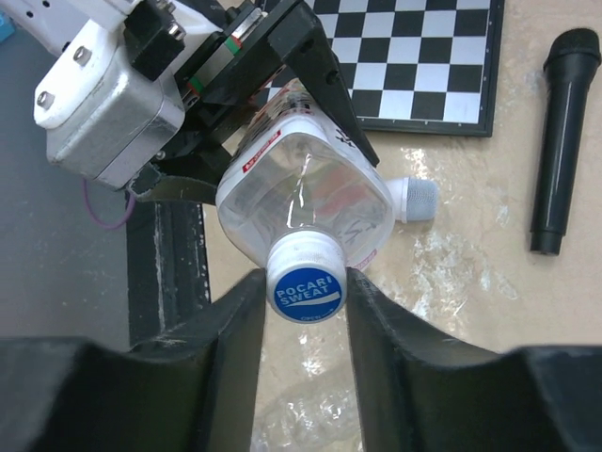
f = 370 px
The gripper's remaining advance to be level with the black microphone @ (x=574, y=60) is 28.0 cm.
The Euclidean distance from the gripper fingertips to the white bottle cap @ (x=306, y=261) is 2.2 cm.
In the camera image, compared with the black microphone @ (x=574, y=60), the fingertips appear lower.
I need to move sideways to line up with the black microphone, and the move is 26.4 cm right.
